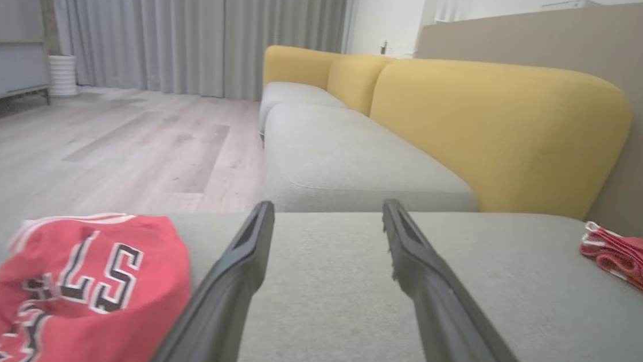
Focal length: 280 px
- distance from the spot at 578,246 to the spot at 395,127? Give it in cm. Format: JSON
- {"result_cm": 99}
- Let me check the distance from the spot at 571,216 to the spot at 248,24. Give it in cm. Format: JSON
- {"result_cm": 363}
- By what amount is the spot at 105,101 deeper than the spot at 54,182? Give it in cm. Format: JSON
- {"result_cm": 149}
- The spot at 571,216 is it farther from camera than the spot at 248,24? Format: JSON
- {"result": false}
